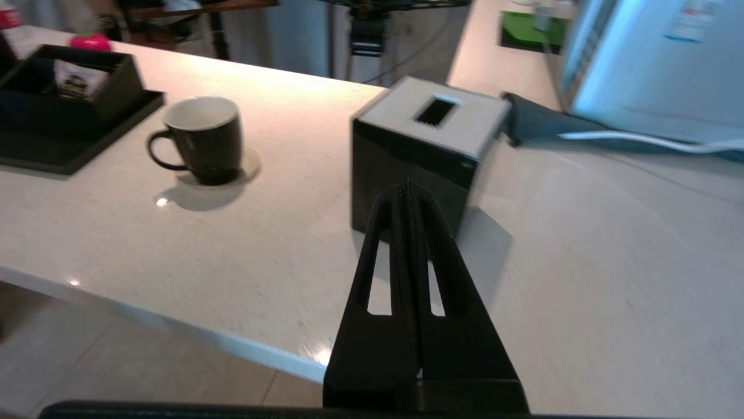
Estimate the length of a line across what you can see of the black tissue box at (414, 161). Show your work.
Actual size: about 12.9 cm
Endpoints: (350, 146), (478, 176)
Size in pixels = sqrt((478 - 350)^2 + (176 - 146)^2) = 131 px
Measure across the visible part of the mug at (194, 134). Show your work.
Actual size: about 10.5 cm
Endpoints: (194, 98), (194, 177)
Size in pixels = 177 - 98 = 79 px
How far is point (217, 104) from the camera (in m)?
0.496
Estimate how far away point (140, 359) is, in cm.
119.7
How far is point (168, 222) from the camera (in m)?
0.456
